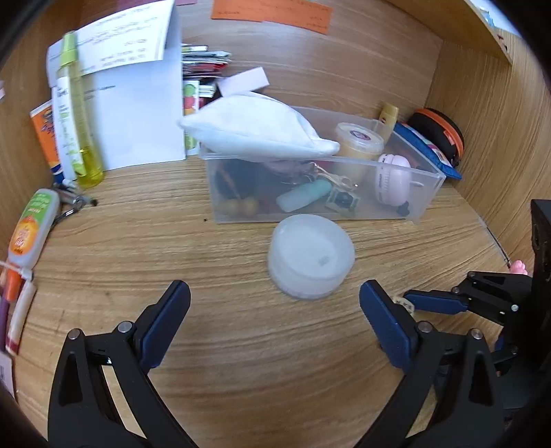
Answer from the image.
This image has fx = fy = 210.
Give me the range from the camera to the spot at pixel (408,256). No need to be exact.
194 millimeters.
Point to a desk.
(241,345)
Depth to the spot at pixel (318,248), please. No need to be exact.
148 millimeters.
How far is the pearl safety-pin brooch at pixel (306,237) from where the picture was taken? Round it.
Not in frame.
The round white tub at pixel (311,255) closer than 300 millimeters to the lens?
Yes.
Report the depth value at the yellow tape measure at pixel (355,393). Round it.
Yellow tape measure not found.
